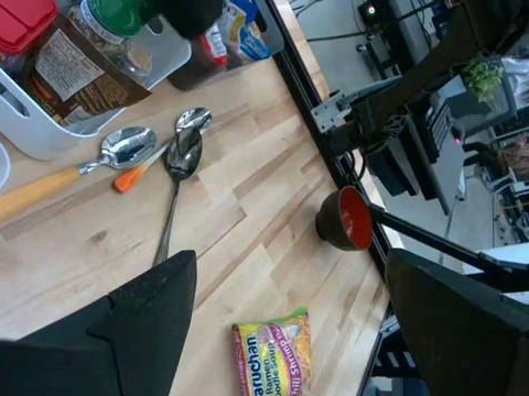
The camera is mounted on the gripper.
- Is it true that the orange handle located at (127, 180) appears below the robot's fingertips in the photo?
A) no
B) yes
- A) no
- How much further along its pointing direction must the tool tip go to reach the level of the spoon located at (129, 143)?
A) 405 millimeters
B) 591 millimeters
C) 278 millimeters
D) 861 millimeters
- C) 278 millimeters
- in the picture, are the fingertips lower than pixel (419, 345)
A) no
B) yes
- A) no
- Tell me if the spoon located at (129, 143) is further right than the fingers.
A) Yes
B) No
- B) No
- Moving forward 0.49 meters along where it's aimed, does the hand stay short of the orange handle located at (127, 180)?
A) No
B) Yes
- A) No
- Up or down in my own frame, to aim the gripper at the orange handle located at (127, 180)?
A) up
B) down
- B) down
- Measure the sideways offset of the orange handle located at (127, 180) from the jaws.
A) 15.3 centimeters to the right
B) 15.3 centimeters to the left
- B) 15.3 centimeters to the left
